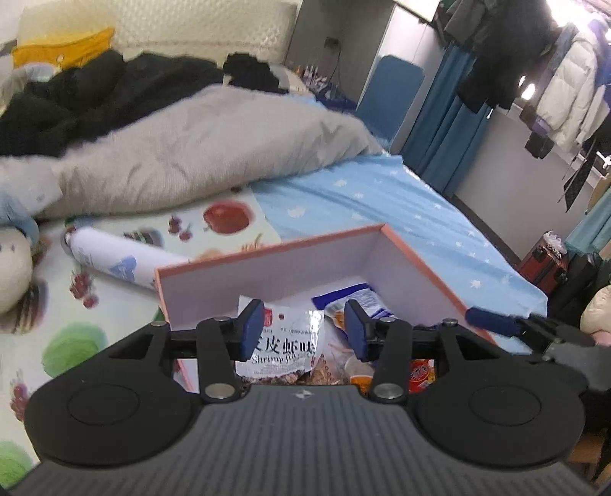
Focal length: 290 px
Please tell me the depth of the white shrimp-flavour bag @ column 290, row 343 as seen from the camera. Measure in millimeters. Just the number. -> 331
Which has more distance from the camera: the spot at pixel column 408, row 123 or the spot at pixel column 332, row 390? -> spot at pixel column 408, row 123
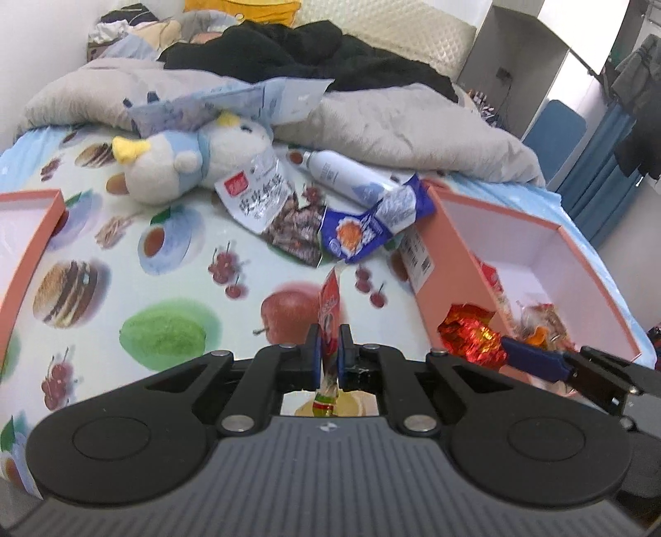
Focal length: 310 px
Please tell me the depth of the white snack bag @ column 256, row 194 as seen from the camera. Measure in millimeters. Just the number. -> 423
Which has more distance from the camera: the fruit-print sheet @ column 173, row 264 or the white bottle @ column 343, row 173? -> white bottle
